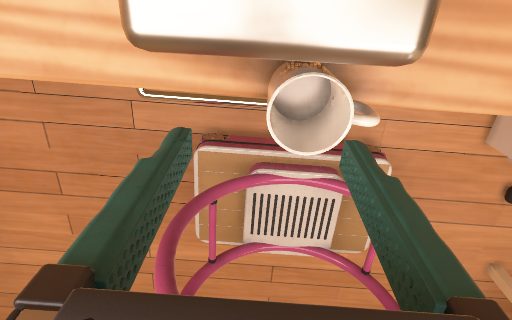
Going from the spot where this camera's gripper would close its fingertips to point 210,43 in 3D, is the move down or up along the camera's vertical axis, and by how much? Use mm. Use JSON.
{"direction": "up", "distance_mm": 74}

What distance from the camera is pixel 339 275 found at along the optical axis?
5.800ft

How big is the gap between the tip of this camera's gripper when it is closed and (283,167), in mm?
1023

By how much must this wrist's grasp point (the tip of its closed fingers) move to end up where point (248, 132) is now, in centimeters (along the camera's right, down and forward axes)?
(-3.9, -11.6, 120.6)

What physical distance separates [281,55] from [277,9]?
3.0 cm

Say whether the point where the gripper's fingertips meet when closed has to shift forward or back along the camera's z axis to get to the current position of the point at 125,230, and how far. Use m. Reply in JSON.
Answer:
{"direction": "back", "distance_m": 0.077}

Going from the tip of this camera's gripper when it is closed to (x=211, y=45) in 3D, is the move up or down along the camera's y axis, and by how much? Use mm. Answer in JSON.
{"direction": "up", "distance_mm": 73}

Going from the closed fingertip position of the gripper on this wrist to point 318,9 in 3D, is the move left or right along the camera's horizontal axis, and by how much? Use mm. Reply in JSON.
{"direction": "right", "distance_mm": 34}

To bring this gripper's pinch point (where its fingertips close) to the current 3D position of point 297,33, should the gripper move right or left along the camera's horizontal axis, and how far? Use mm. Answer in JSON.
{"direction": "right", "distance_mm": 22}

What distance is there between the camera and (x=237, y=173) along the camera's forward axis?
1255 millimetres

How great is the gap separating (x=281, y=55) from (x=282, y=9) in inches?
1.19

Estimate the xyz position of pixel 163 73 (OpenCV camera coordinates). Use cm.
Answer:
(-10.5, -9.8, 35.1)

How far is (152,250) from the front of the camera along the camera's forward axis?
171.8 centimetres

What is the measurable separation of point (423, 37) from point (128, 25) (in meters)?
0.199

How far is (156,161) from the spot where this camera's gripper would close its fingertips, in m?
0.063

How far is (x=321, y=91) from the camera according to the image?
0.349m

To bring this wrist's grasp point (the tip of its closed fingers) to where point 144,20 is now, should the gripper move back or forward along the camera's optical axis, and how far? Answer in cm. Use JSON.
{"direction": "forward", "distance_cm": 3.8}

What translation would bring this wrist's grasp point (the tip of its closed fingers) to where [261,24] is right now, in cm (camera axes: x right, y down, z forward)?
(-0.2, -8.3, 3.7)

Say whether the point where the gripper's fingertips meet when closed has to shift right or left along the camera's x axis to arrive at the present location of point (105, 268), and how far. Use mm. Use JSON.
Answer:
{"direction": "left", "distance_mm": 44}

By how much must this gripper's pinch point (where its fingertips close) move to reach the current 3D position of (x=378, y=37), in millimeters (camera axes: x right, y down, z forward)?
(76, -75, 39)
